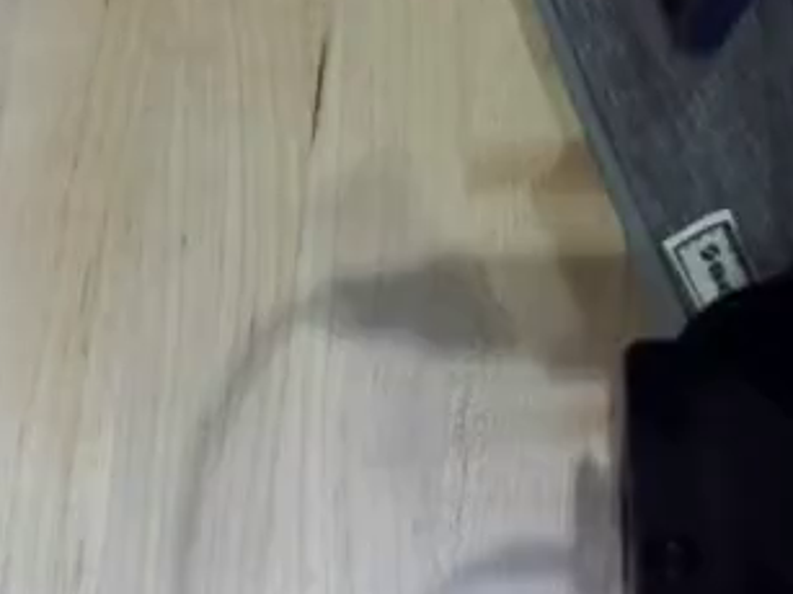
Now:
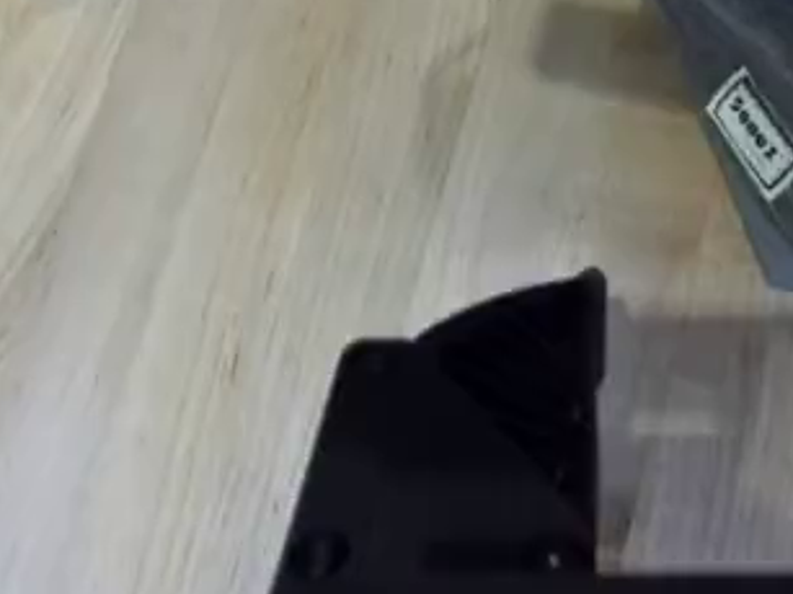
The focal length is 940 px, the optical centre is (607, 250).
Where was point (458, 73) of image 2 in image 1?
[277, 246]
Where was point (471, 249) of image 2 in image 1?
[333, 471]
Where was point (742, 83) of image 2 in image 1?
moved
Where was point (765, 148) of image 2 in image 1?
moved
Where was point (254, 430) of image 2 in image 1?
out of view
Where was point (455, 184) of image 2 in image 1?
[299, 391]
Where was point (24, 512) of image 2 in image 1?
out of view
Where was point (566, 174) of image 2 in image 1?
[437, 353]
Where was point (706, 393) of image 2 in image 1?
out of view
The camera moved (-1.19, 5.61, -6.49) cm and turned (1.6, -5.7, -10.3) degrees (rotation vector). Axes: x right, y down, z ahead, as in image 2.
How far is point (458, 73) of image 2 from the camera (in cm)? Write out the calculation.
Same point in image 1: (277, 246)
Lens distortion: small
With the camera's turn undone = (277, 246) rotated by (-1.6, 5.7, 10.3) degrees = (382, 223)
Parallax in y = 223 - 73 = 150 px
Pixels from centre = 223 - 250 = -27 px
Depth = (focal length · move down - pixels from centre · move ahead) / parallax = (940 · 5.61 - (-27) · (-6.49)) / 150 = (5273.4 - 175.23) / 150 = 5098.17 / 150 = 34.0 cm
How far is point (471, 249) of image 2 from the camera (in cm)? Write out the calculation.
Same point in image 1: (333, 471)
Lens distortion: small
With the camera's turn undone = (333, 471) rotated by (-1.6, 5.7, 10.3) degrees = (394, 449)
Parallax in y = 449 - 249 = 200 px
Pixels from centre = 449 - 250 = 199 px
Depth = (focal length · move down - pixels from centre · move ahead) / parallax = (940 · 5.61 - 199 · (-6.49)) / 200 = (5273.4 - (-1291.51)) / 200 = 6564.91 / 200 = 32.8 cm
